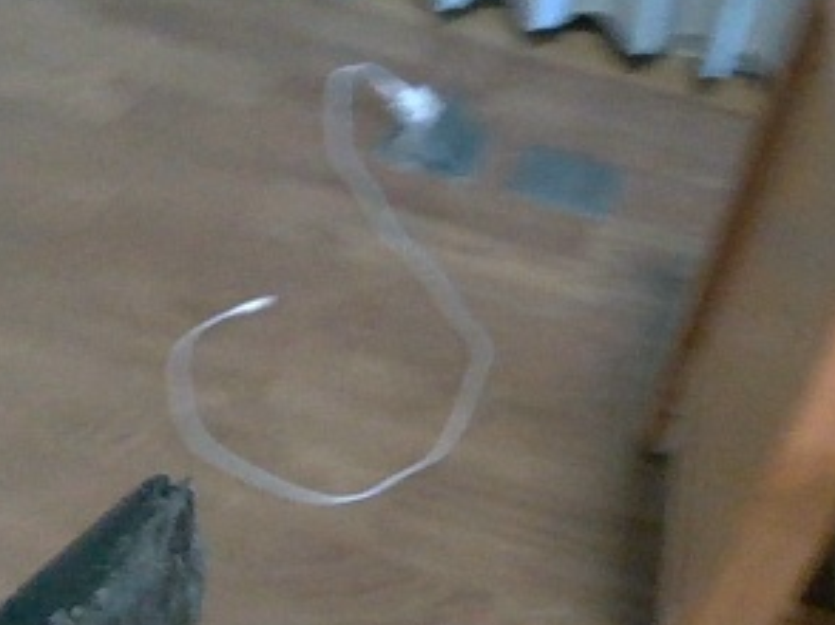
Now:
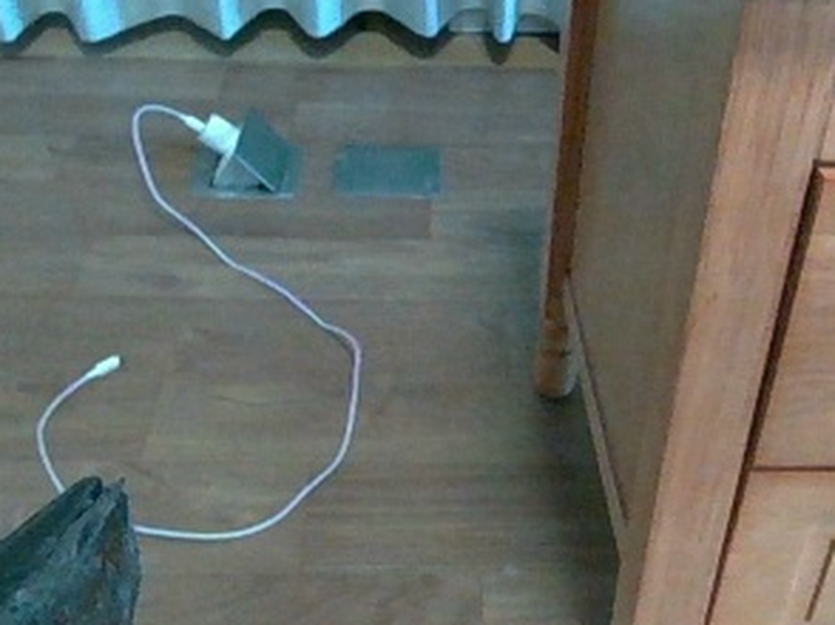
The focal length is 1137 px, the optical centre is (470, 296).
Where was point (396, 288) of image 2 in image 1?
[536, 302]
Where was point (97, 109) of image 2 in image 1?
[311, 49]
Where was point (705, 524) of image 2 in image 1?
out of view
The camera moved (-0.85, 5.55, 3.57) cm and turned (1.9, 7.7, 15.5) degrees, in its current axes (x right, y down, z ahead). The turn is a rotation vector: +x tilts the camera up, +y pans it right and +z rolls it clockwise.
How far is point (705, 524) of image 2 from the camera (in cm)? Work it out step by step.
Same point in image 1: out of view, so can't triangulate
Depth ≈ 52.3 cm
